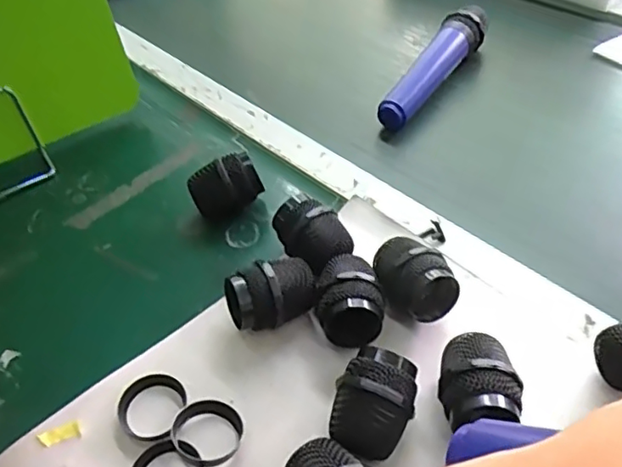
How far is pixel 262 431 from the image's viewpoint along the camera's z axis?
0.368 m

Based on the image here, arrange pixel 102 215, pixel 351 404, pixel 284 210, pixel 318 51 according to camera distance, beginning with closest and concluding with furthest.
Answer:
pixel 351 404 → pixel 284 210 → pixel 102 215 → pixel 318 51

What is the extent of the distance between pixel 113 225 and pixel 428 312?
0.950 ft

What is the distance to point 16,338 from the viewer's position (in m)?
0.456

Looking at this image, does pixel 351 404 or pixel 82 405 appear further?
pixel 82 405

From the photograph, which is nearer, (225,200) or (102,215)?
(225,200)

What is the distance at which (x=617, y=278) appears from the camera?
0.448m

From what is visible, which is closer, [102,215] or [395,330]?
[395,330]

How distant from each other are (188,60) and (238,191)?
49.4 cm

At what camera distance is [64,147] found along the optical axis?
1.999ft

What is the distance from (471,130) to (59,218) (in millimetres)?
414

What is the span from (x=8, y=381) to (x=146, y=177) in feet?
0.712

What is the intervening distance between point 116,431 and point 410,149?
0.368 meters

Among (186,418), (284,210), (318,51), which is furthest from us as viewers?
(318,51)

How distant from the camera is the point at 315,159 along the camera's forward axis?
0.562 metres

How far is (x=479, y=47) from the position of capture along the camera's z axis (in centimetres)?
67.5

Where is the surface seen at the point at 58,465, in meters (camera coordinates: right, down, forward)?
(-0.159, 0.146, 0.372)

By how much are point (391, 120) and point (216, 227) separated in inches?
8.24

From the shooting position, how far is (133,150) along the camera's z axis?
59.7 cm

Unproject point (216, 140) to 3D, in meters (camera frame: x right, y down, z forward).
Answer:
(-0.096, -0.095, 0.600)

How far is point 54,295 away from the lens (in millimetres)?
485

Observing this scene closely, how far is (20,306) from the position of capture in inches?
19.03

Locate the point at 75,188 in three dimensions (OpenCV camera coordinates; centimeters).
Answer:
(-22.6, -4.3, 56.4)
